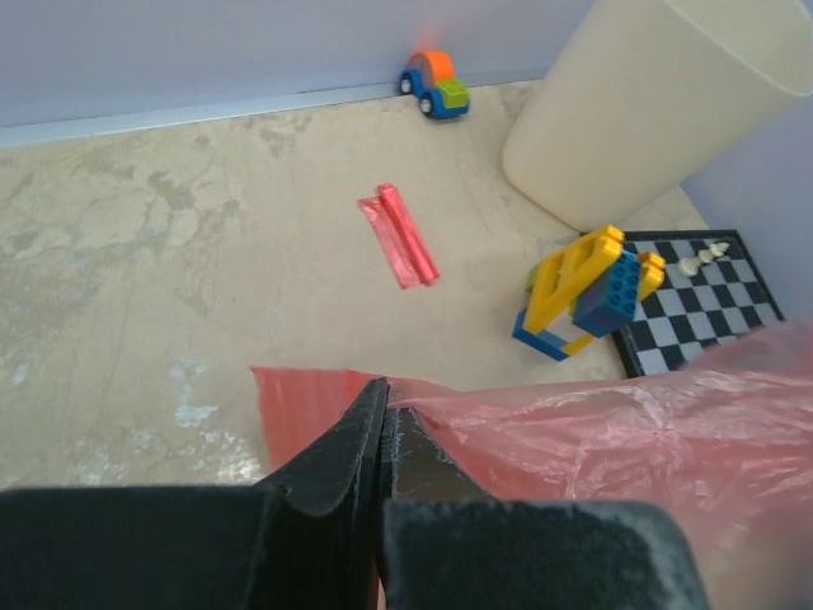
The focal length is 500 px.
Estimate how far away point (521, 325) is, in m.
0.53
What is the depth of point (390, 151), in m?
0.59
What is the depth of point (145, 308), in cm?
41.8
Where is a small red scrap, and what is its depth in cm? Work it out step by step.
Position in the image: (385, 210)
Opposite edges: (378, 196), (422, 283)
Span in pixels = sqrt((422 - 378)^2 + (283 - 196)^2) = 97 px
Real span: about 11.1 cm
Distance from the camera = focal length * real span / span in pixels = 500 * 11.1 / 97 = 57.2 cm
